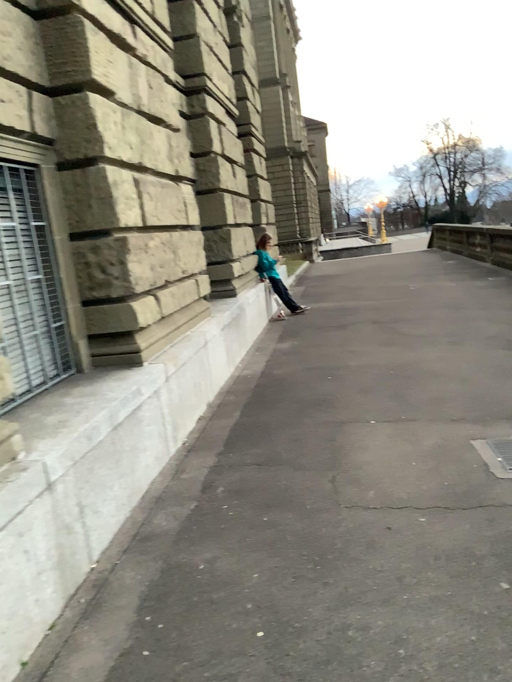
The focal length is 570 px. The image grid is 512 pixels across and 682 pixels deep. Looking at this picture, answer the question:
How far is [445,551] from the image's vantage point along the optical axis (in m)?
2.84

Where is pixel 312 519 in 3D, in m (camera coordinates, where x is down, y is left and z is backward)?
(1.07, -0.33, -3.27)

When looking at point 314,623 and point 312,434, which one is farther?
point 312,434

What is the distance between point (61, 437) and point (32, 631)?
0.88 metres

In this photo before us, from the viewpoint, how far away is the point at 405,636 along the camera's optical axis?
2.31 m

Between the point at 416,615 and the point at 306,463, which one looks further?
the point at 306,463

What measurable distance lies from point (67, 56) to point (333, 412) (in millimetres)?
3425

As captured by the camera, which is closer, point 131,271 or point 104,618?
point 104,618

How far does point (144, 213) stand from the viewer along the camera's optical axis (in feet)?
15.9

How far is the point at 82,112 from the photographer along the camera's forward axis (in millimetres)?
4027

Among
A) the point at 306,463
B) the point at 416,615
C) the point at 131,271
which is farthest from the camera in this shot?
the point at 131,271

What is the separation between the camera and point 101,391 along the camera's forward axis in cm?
374

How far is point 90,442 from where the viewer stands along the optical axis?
3.12m

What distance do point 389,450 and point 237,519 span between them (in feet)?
4.40

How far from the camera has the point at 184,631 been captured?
8.02ft

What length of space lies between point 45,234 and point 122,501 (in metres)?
1.97

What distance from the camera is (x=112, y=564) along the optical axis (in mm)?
2965

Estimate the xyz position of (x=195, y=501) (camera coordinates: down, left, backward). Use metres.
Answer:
(1.06, 0.38, -3.60)

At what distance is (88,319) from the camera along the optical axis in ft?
14.0

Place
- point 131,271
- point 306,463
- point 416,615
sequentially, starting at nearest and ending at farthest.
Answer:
point 416,615 → point 306,463 → point 131,271

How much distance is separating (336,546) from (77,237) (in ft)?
9.11

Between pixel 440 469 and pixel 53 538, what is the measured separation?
7.94 ft

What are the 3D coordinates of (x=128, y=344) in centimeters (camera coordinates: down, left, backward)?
(8, 99, -444)
